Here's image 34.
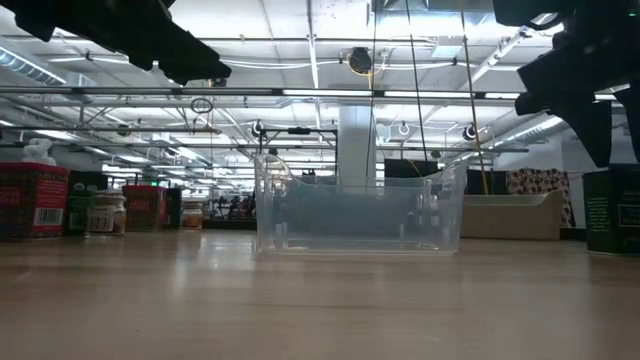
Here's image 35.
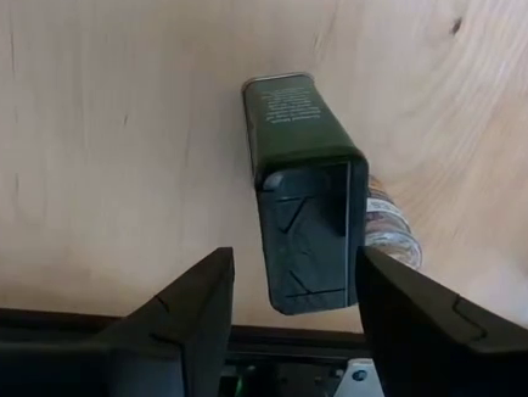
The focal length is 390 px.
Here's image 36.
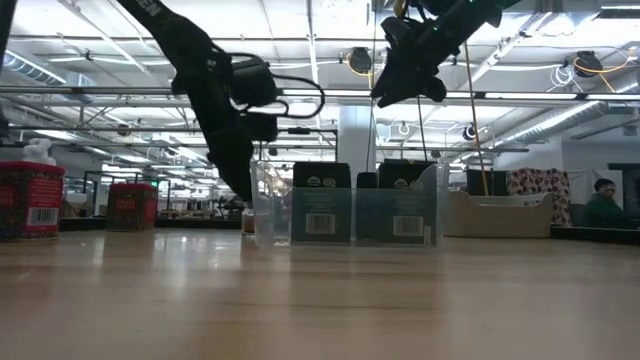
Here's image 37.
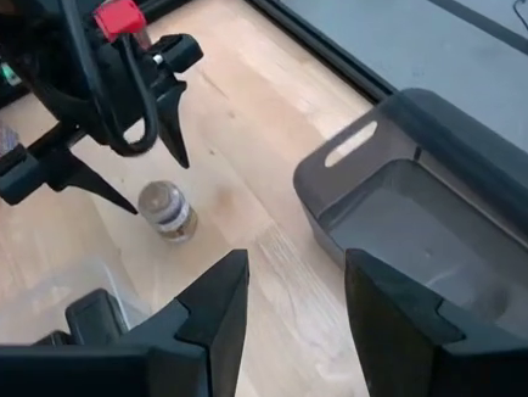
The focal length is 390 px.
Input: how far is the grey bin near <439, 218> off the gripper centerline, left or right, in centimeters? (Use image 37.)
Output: It comes to 14.7 cm to the right.
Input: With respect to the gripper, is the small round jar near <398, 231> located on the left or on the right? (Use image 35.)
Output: From what I can see, right.
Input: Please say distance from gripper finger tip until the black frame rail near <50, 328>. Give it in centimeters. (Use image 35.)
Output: Estimated at 18.9 cm.
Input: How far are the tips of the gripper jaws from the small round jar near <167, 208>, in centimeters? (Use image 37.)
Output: 23.7 cm, roughly.
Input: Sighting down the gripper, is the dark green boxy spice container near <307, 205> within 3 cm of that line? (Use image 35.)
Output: Yes.
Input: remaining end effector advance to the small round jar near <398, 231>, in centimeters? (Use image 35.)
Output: About 4.8 cm along the axis.
